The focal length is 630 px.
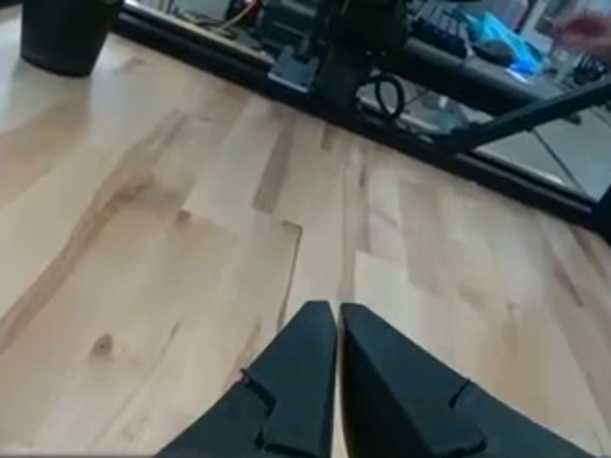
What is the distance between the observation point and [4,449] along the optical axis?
189mm

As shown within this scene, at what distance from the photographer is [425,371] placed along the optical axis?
78mm

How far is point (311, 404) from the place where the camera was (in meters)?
0.069

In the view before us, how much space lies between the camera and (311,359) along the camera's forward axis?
0.081 m

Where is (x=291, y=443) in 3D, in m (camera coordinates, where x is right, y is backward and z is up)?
(-0.001, -0.060, -0.020)

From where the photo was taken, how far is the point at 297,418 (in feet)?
0.215

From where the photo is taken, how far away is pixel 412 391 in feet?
0.239

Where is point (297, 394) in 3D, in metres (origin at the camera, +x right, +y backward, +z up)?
(-0.001, -0.071, -0.019)

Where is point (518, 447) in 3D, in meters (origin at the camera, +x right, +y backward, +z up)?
(0.020, -0.061, -0.021)

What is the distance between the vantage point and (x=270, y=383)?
74 millimetres

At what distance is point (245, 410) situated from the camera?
0.068 meters

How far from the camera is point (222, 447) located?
59 millimetres
